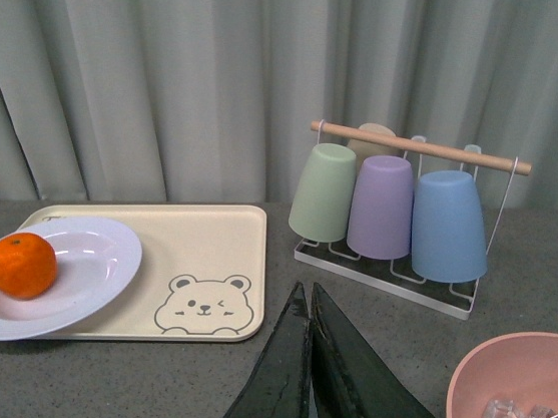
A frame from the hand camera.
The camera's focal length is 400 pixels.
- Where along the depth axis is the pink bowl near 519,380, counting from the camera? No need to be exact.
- 336mm
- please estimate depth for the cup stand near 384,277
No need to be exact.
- 516mm
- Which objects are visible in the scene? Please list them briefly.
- Tray, plate, orange fruit, cups, rack, bowl, curtain, gripper.
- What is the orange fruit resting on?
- The orange fruit is resting on the plate.
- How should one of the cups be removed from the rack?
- The cup should be gripped gently by its sides and drawn off its prong without tipping the rack.
